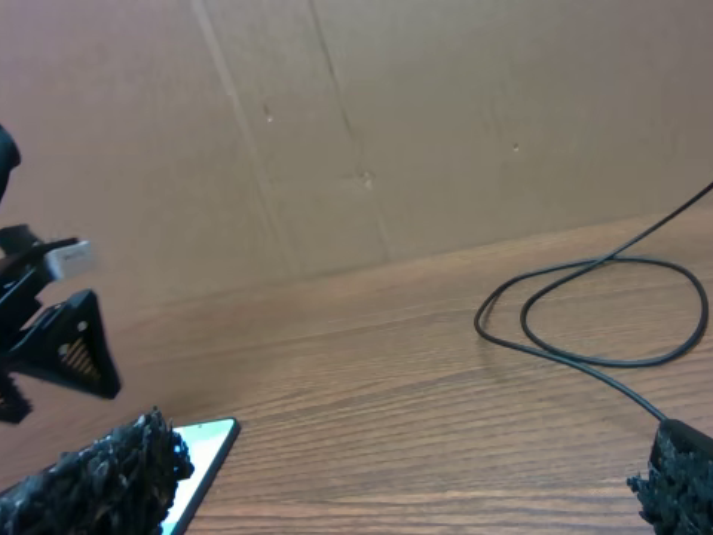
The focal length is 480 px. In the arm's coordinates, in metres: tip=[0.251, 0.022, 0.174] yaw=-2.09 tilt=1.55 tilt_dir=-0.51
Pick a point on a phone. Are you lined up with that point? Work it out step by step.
Phone: pixel (210, 436)
Spot straight below the gripper: below the image
Offset right in the image ≈ -0.233 m
Offset up in the image ≈ 0.233 m
Image right, in the arm's axes = (cos(yaw), sin(yaw)) = (cos(-2.09), sin(-2.09)) = (-0.496, -0.868)
Image up, in the arm's axes = (-sin(yaw), cos(yaw)) = (0.868, -0.496)
Move = offset right · image right + offset up · image up = -0.233 · (-0.496, -0.868) + 0.233 · (0.868, -0.496) = (0.318, 0.087) m
Goal = tip + move = (0.251, 0.022) + (0.318, 0.087) = (0.569, 0.109) m
Distance to move = √(0.318² + 0.087²) = 0.330 m
Lined up (within 0.02 m)? 0.330 ≥ 0.02, so no
